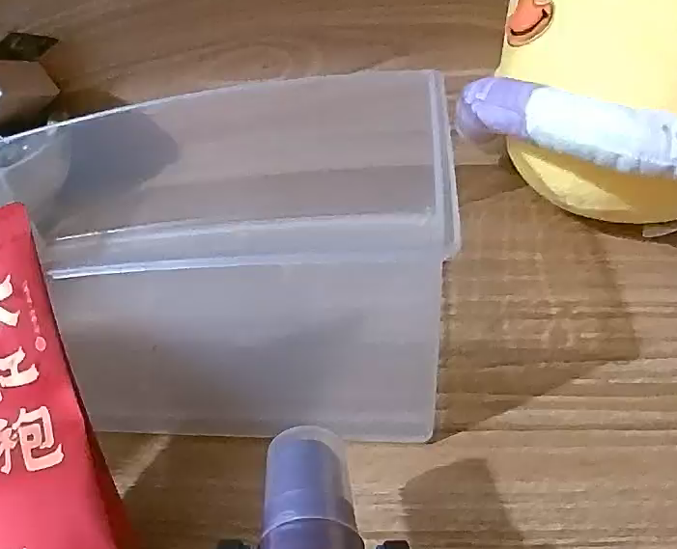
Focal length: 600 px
Query: Compare the depth of the spot at pixel (273, 21) and the spot at pixel (137, 450). Which is farther?
Result: The spot at pixel (273, 21).
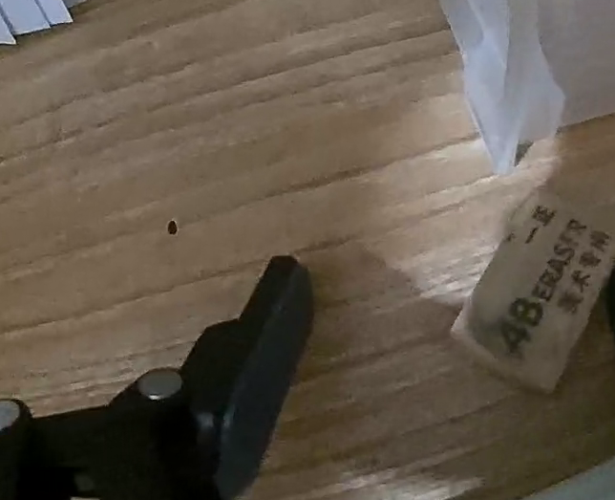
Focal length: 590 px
Query: Compare the depth of the spot at pixel (555, 32) and the spot at pixel (297, 408). Which is farther?
Result: The spot at pixel (297, 408).
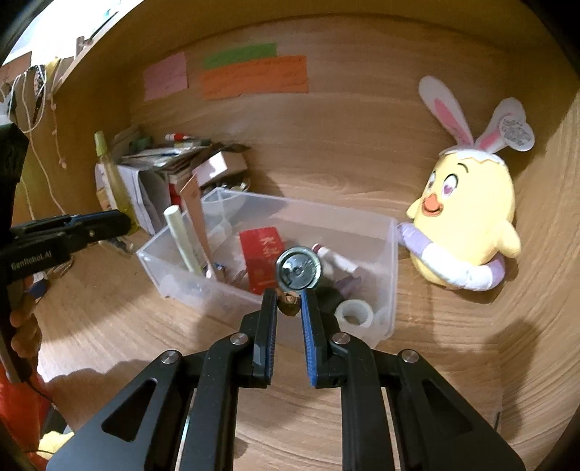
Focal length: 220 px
Query: Compare the depth of the spot at pixel (343, 343) and the spot at pixel (338, 247). Which is farther?
Result: The spot at pixel (338, 247).
